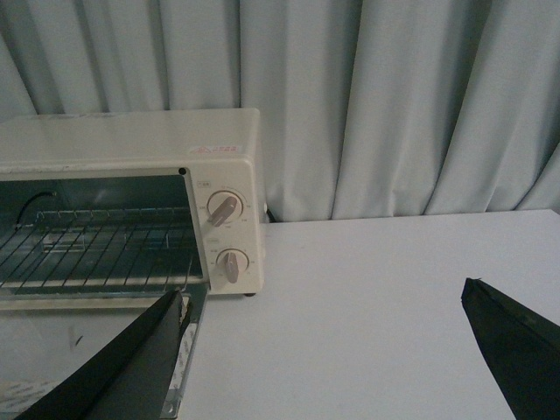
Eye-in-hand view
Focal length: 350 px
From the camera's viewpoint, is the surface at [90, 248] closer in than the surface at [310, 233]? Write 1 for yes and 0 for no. 1
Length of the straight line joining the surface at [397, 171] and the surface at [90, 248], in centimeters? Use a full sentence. The actual distance between the surface at [397, 171] and the surface at [90, 248] is close to 47.9 cm.
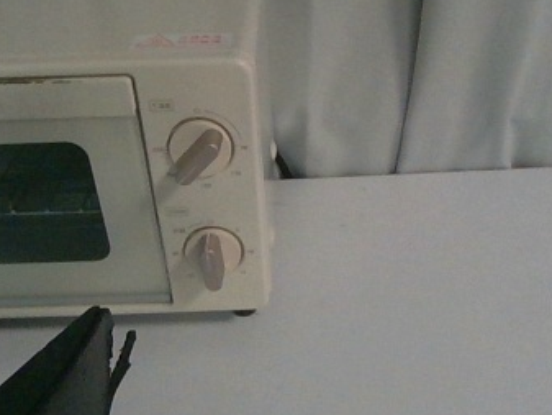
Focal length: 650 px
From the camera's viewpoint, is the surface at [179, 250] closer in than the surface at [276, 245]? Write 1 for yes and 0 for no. 1
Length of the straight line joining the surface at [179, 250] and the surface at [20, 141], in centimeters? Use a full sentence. The actual distance between the surface at [179, 250] and the surface at [20, 141] is close to 11.2 cm.
